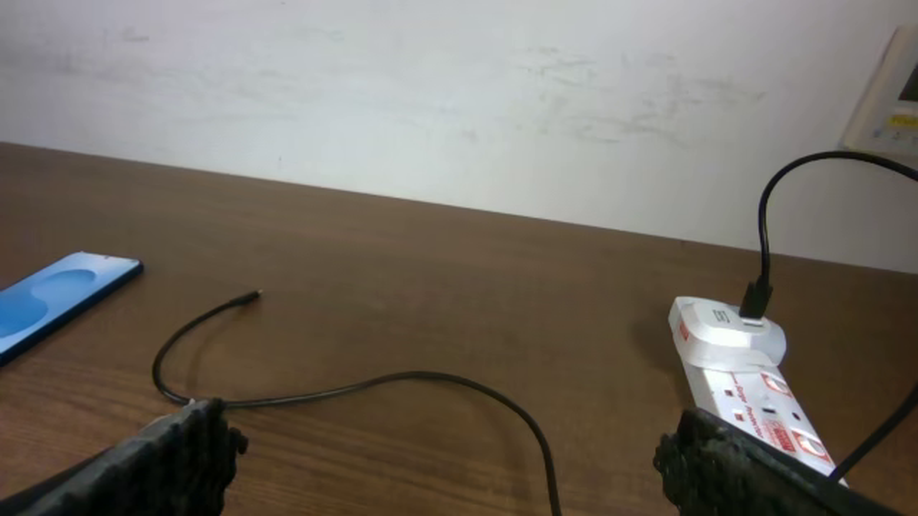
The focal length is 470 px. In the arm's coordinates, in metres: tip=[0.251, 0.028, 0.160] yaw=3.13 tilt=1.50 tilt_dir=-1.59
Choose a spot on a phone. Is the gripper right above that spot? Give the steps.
Phone: at (52, 295)
Where the gripper would land: below the picture
Gap right in the picture ≈ -0.329 m
Gap up in the picture ≈ 0.256 m
Picture right, in the arm's axes = (cos(yaw), sin(yaw)) = (cos(3.13), sin(3.13)) = (-1.000, 0.012)
Picture up, in the arm's axes = (-sin(yaw), cos(yaw)) = (-0.012, -1.000)
Move = gap right · picture right + gap up · picture up = -0.329 · (-1.000, 0.012) + 0.256 · (-0.012, -1.000) = (0.326, -0.260) m
Target = tip + move = (0.251, 0.028) + (0.326, -0.260) = (0.577, -0.232) m
Distance to move = √(0.326² + (-0.260)²) = 0.417 m
Lined up (within 0.02 m)? 0.417 ≥ 0.02, so no
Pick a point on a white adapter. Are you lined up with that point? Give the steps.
White adapter: at (732, 349)
Where the gripper would land: below the picture
Gap right in the picture ≈ 0.208 m
Gap up in the picture ≈ 0.194 m
Picture right, in the arm's axes = (cos(yaw), sin(yaw)) = (cos(3.13), sin(3.13)) = (-1.000, 0.012)
Picture up, in the arm's axes = (-sin(yaw), cos(yaw)) = (-0.012, -1.000)
Move = gap right · picture right + gap up · picture up = 0.208 · (-1.000, 0.012) + 0.194 · (-0.012, -1.000) = (-0.210, -0.192) m
Target = tip + move = (0.251, 0.028) + (-0.210, -0.192) = (0.041, -0.164) m
Distance to move = √((-0.210)² + (-0.192)²) = 0.285 m
Lined up (within 0.02 m)? 0.285 ≥ 0.02, so no
